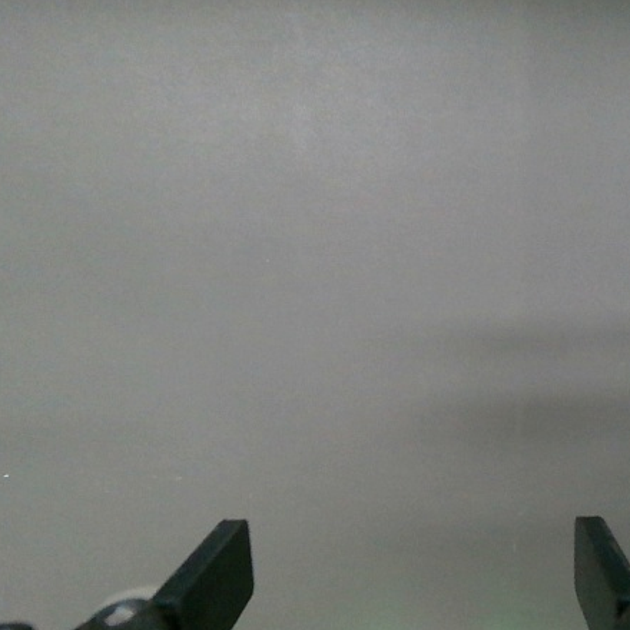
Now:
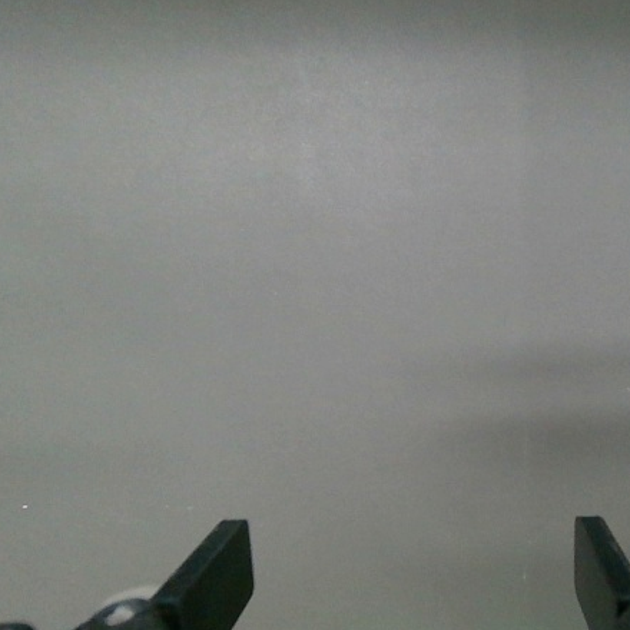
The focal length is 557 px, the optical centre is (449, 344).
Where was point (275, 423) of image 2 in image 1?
[266, 393]
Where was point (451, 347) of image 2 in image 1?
[447, 319]
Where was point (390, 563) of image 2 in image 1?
[381, 534]
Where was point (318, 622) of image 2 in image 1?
[308, 591]
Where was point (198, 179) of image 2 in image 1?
[186, 139]
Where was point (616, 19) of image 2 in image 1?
out of view
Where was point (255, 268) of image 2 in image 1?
[247, 234]
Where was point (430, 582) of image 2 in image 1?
[421, 552]
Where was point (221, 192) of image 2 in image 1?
[211, 154]
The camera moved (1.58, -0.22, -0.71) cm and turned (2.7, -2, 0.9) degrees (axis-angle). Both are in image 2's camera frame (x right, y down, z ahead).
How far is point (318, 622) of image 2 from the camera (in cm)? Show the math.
Same point in image 1: (308, 591)
Lens distortion: small
Without the rotation = (308, 591) rotated by (-2.7, 2, -0.9) degrees = (330, 623)
Disparity in x = 330 - 318 = 12 px
Pixels from centre = 330 - 449 = -119 px
Depth = (focal length × move right - pixels from centre × move ahead) / disparity = (557 × 1.58 - (-119) × (-0.71)) / 12 = (880.06 - 84.49) / 12 = 795.57 / 12 = 66.3 cm
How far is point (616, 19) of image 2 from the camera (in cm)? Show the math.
Same point in image 1: out of view, so can't triangulate
Depth by eye ≈ 51.2 cm
